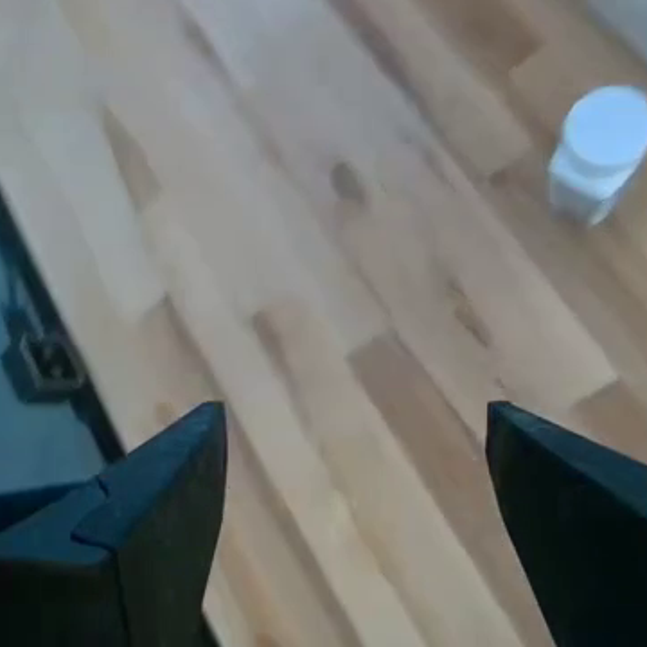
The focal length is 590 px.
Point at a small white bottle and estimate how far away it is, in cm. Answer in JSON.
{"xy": [613, 119], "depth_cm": 27.4}
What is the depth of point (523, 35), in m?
0.374
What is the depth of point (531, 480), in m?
0.088
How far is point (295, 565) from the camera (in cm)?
39.0
